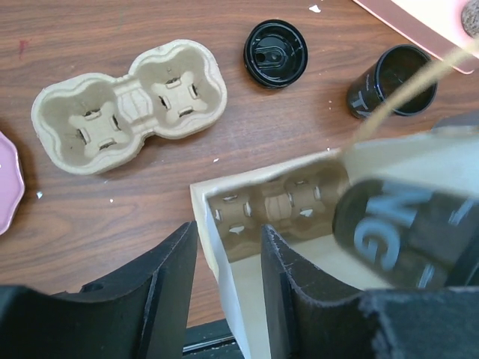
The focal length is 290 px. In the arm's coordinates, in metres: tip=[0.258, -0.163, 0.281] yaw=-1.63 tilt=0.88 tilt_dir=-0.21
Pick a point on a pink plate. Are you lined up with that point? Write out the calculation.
Pink plate: pixel (12, 186)
Spot straight below the gripper: (202, 204)
Error right in the picture ≈ -0.231 m
Error up in the picture ≈ 0.023 m
Picture right, in the arm's axes = (cos(yaw), sin(yaw)) = (cos(-1.63), sin(-1.63)) = (-0.059, -0.998)
Picture up, in the arm's axes = (-sin(yaw), cos(yaw)) = (0.998, -0.059)
Move = error right × picture right + error up × picture up = -0.231 × (-0.059, -0.998) + 0.023 × (0.998, -0.059) = (0.037, 0.229) m
Goal = tip + move = (0.258, -0.163) + (0.037, 0.229) = (0.295, 0.066) m
Length of the move = √(0.037² + 0.229²) = 0.232 m
Lined up (within 0.02 m)? 0.232 ≥ 0.02, so no
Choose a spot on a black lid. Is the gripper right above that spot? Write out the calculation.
Black lid: pixel (275, 46)
Spot straight below the gripper: (202, 204)
Error right in the picture ≈ 0.098 m
Error up in the picture ≈ 0.222 m
Picture right, in the arm's axes = (cos(yaw), sin(yaw)) = (cos(-1.63), sin(-1.63)) = (-0.059, -0.998)
Picture up, in the arm's axes = (-sin(yaw), cos(yaw)) = (0.998, -0.059)
Move = error right × picture right + error up × picture up = 0.098 × (-0.059, -0.998) + 0.222 × (0.998, -0.059) = (0.216, -0.111) m
Goal = tip + move = (0.258, -0.163) + (0.216, -0.111) = (0.474, -0.274) m
Length of the move = √(0.216² + (-0.111)²) = 0.243 m
Lined up (within 0.02 m)? 0.243 ≥ 0.02, so no
